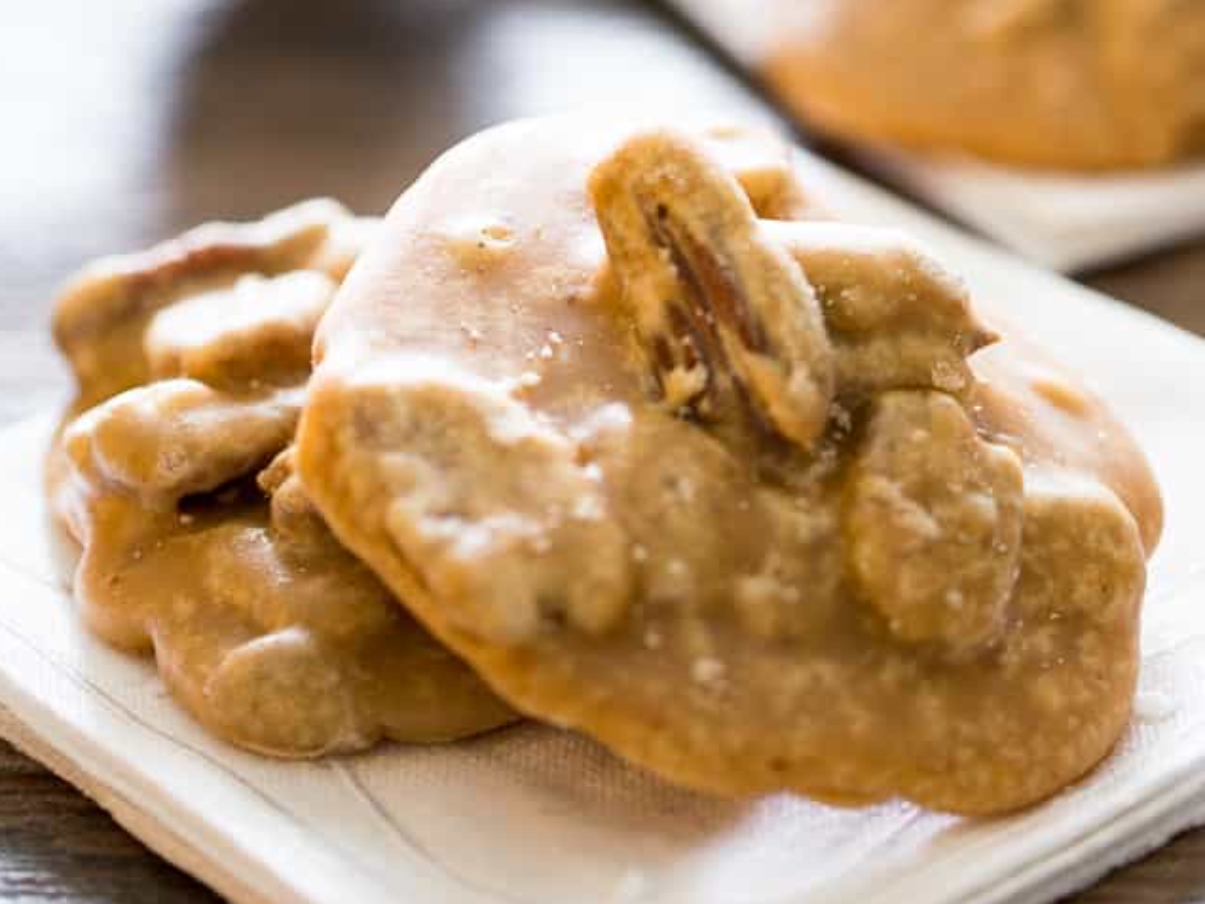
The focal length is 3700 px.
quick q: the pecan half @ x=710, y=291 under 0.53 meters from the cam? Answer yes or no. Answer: yes
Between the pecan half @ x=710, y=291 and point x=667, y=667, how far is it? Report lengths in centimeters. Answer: 3 centimeters
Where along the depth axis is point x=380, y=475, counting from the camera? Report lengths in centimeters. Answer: 30 centimeters
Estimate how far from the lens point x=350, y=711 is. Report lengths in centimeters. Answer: 31 centimeters
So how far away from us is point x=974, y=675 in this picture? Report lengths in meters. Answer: 0.31 meters
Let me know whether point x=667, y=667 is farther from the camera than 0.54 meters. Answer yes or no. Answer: no
